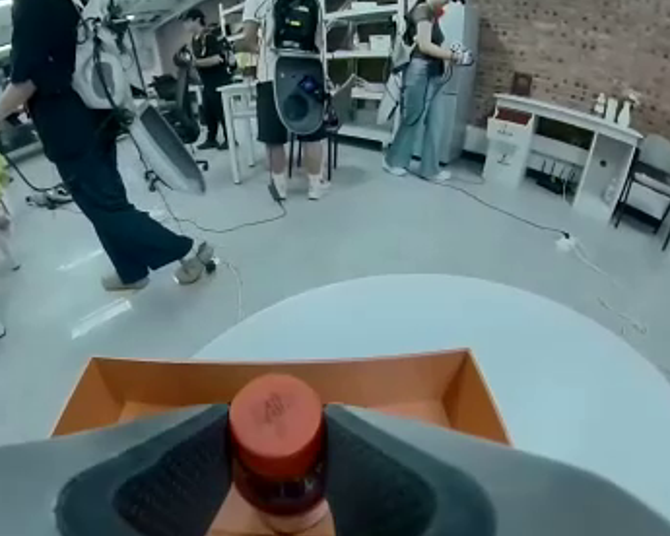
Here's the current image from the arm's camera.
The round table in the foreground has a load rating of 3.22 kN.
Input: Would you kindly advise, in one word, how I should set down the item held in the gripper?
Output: Gently
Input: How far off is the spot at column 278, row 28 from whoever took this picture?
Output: I'd say 1.4m.
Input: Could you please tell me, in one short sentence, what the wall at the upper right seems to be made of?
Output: It seems to be made of brick.
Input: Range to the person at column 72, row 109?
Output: 0.7m or so.
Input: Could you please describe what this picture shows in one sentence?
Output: A gripper holds a red-capped container over an orange box on a round white table, while several people stand or walk around a room behind it.
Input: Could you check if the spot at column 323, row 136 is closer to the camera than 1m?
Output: No
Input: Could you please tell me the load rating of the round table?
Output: 3.22 kN
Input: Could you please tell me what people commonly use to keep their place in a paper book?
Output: A bookmark
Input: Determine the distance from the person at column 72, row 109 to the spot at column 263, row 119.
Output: My estimate is 1.2m.
